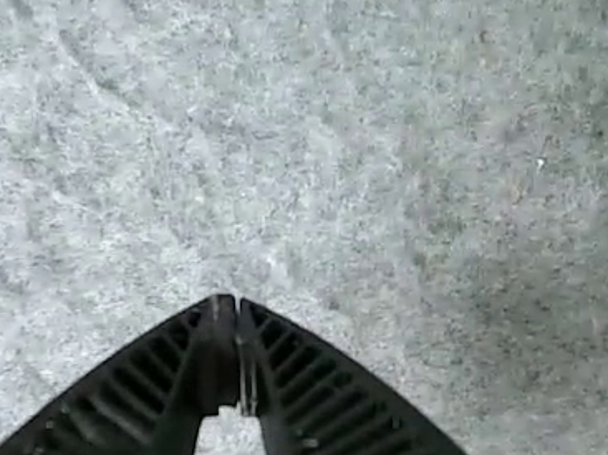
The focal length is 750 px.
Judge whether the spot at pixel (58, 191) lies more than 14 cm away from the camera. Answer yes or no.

Yes

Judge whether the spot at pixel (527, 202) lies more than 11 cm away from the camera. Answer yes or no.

Yes

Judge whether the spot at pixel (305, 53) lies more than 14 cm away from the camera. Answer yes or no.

Yes

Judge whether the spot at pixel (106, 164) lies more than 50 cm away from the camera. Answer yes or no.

No

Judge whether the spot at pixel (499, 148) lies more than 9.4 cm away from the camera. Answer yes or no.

Yes

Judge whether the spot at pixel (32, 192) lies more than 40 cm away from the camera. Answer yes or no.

No

